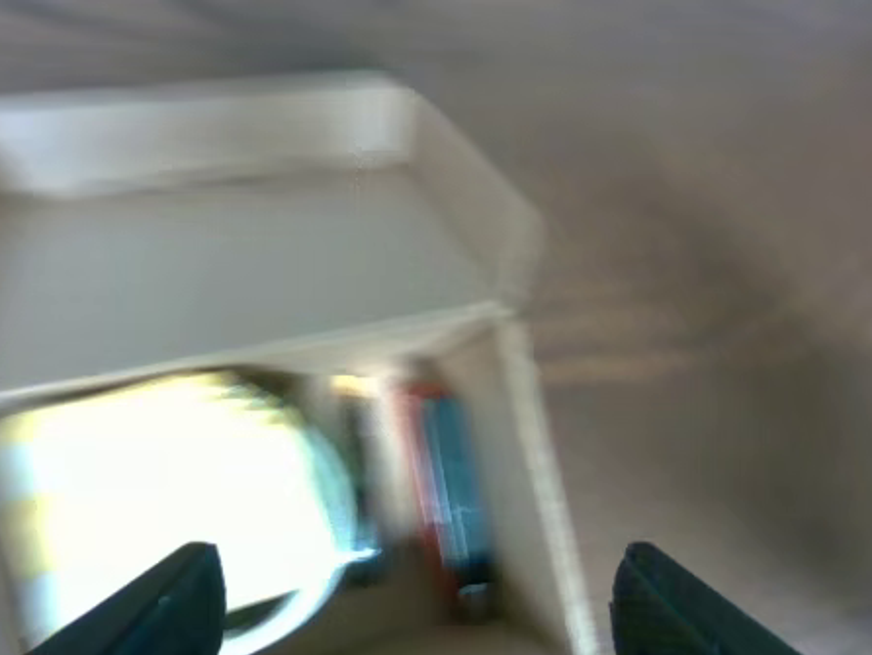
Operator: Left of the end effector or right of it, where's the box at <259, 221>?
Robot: left
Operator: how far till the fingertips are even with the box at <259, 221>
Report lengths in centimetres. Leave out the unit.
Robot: 19.8
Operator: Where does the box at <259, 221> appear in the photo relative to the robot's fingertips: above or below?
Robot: above
